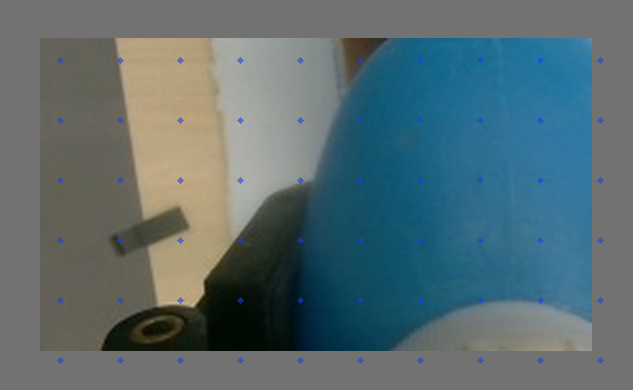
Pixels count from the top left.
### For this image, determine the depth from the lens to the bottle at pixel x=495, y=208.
I'd say 6.9 centimetres.

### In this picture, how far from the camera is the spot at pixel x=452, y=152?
It's about 7.3 centimetres away.

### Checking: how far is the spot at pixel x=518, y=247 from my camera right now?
Looks like 6.7 centimetres.

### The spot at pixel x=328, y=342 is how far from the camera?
Roughly 7.6 centimetres.

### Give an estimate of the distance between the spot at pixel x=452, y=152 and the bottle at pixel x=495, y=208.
About 1.0 centimetres.

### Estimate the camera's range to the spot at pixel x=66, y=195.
The spot at pixel x=66, y=195 sits about 122.6 centimetres away.

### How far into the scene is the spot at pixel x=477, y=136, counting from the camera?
The camera is 7.3 centimetres from the spot at pixel x=477, y=136.

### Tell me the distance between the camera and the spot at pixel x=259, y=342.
Around 7.5 centimetres.

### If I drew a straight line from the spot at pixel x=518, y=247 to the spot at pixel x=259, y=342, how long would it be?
Close to 3.6 centimetres.

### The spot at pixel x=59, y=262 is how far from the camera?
I'd say 125.5 centimetres.

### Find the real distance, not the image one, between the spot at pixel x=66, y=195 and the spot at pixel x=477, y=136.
approx 126.2 centimetres

